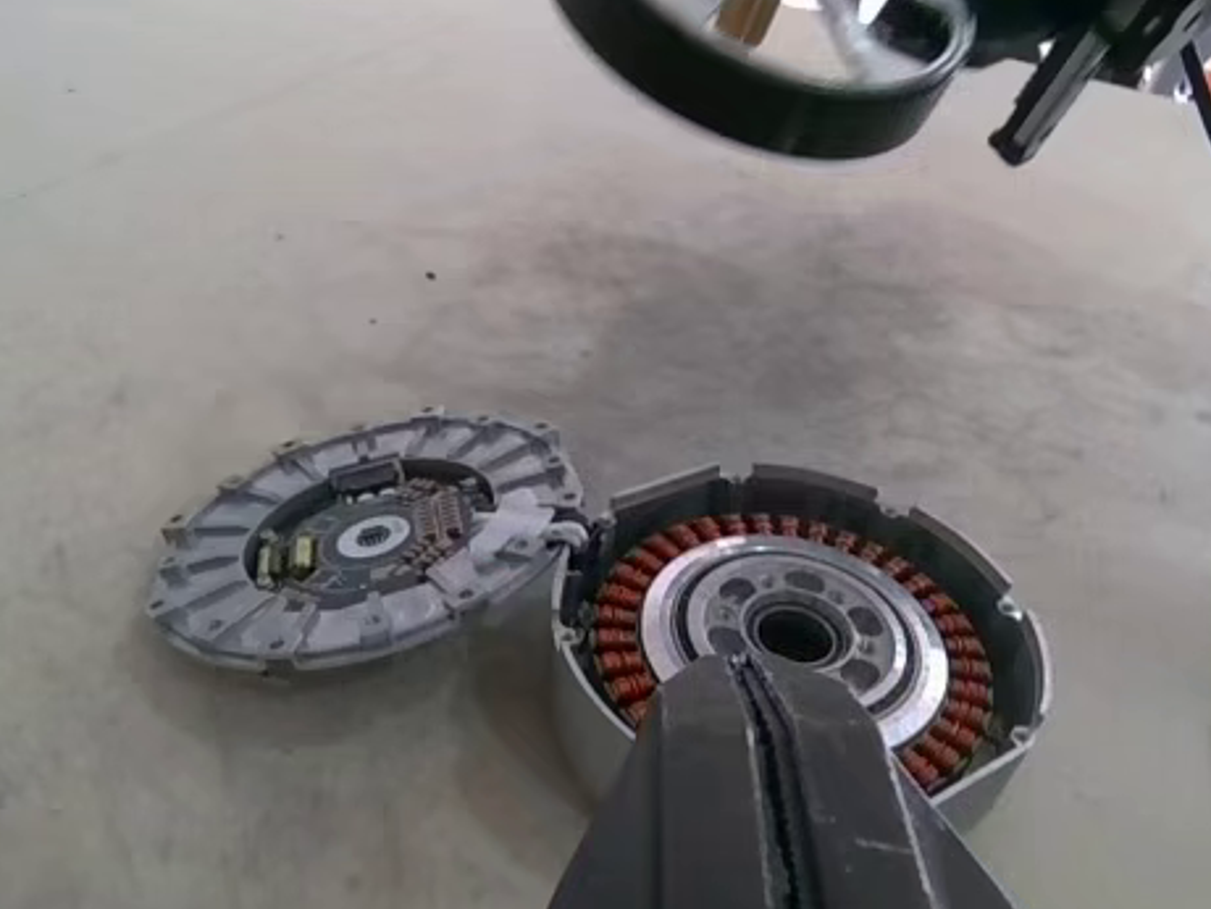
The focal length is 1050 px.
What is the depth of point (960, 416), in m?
0.293
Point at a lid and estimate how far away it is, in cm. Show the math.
Location: (334, 558)
Endpoints: (151, 593), (581, 492)
Apparent span = √((581 − 151)² + (593 − 492)²) = 442 px
True span ≈ 8.5 cm
Depth = focal length × true span ÷ apparent span = 1050 × 8.5 ÷ 442 = 20.2 cm
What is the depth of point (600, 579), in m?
0.209
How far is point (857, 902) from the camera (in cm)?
6.2
